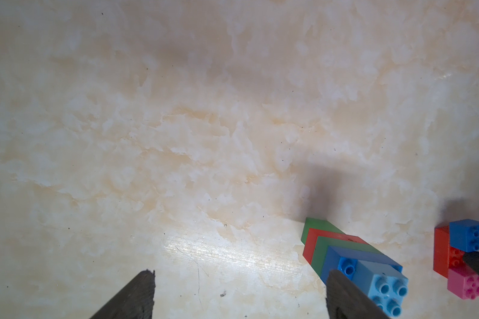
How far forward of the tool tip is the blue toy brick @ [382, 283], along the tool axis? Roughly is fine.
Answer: approx. 4 centimeters
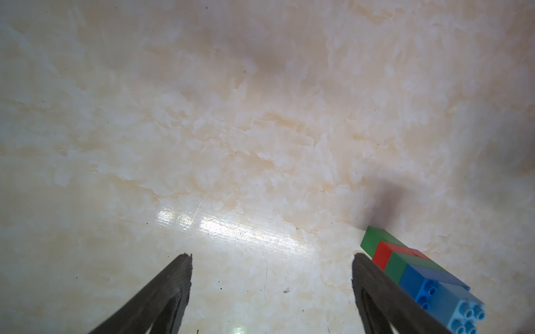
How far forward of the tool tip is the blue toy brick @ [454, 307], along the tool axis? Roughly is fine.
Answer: approx. 3 centimeters
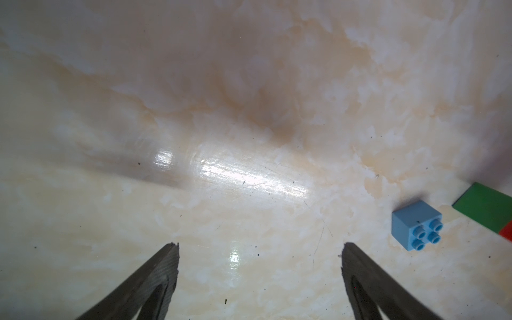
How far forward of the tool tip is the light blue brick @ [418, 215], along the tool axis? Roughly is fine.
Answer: approx. 6 centimeters
